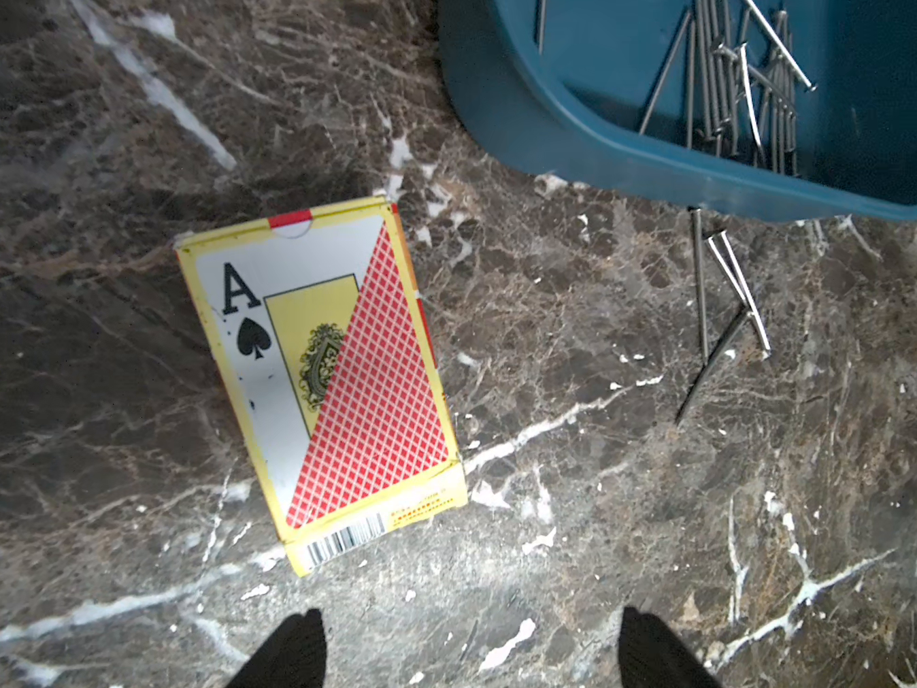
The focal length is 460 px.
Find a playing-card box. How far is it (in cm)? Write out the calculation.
Position in the image: (302, 286)
Edge pixels: (280, 216), (394, 528)
Size in the image = sqrt((394 - 280)**2 + (528 - 216)**2) = 332 px
Actual size ~ 10.2 cm
Depth = focal length * actual size / size in the image = 460 * 10.2 / 332 = 14.1 cm
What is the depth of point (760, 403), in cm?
26.3
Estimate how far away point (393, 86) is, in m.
0.169
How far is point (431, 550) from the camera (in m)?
0.187
